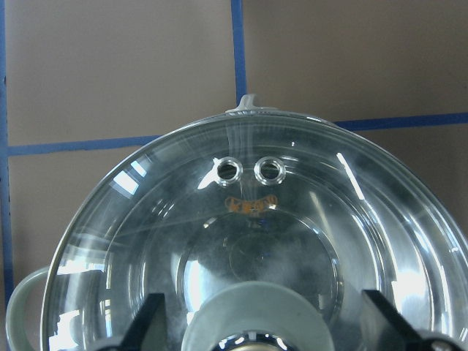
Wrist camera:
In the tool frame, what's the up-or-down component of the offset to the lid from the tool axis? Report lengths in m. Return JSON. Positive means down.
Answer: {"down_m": -0.064}
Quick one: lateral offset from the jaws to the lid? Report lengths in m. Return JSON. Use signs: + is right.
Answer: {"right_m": 0.008}
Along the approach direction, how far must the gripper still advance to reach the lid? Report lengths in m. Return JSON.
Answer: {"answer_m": 0.041}
